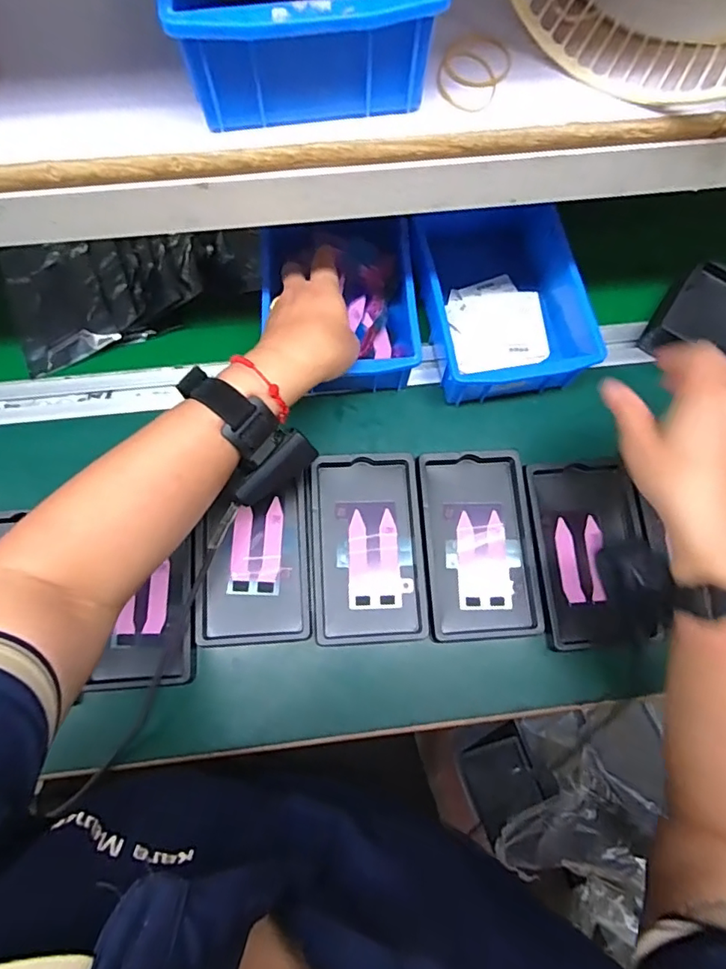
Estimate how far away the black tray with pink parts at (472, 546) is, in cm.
47.0
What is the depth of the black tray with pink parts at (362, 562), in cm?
46.8
